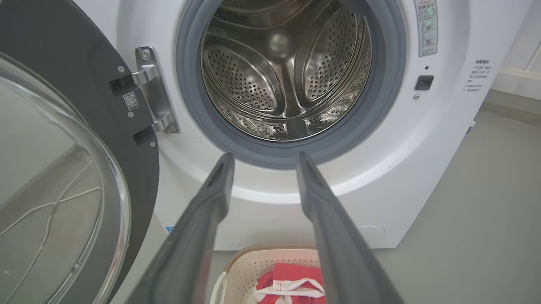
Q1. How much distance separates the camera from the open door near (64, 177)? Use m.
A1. 0.224

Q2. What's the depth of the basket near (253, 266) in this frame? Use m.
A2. 0.473

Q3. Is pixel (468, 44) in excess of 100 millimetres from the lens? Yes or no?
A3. Yes.

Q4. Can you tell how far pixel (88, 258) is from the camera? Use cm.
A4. 23.8

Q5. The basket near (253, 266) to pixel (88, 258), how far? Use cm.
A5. 32.9

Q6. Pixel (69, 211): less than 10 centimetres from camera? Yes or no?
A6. No.

